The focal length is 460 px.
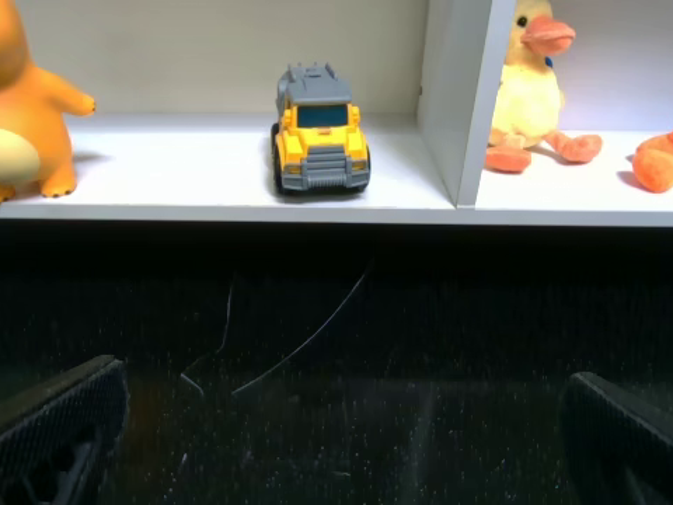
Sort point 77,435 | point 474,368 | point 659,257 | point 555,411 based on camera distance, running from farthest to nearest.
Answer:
point 659,257
point 474,368
point 555,411
point 77,435

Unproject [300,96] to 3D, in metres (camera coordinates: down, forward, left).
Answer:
(-0.097, 0.280, 0.022)

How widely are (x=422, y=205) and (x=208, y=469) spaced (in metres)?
0.203

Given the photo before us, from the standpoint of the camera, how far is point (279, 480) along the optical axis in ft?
0.771

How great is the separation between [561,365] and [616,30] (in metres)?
0.290

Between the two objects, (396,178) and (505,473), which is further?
(396,178)

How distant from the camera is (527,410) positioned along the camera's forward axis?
0.276m

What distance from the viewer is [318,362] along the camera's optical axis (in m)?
0.305

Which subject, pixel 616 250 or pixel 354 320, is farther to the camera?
pixel 616 250

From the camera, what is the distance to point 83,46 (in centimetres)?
42.1

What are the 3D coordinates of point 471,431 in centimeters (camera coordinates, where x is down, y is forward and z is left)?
(10.3, 26.3, -7.8)

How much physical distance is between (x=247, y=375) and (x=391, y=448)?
0.336 feet

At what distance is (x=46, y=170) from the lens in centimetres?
29.1

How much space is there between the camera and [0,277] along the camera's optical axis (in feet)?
1.238

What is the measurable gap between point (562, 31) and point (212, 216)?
0.273 metres

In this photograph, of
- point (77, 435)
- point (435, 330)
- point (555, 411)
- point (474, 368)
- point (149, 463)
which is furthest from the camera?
point (435, 330)

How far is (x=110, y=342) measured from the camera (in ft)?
1.036

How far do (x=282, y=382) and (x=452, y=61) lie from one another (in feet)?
0.803

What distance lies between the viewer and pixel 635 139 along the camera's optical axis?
41.5 centimetres

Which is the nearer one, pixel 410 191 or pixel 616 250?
pixel 410 191

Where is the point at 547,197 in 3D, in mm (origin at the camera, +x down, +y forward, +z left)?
(-38, 315, -144)

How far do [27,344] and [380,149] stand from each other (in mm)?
306

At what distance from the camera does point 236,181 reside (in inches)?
12.75
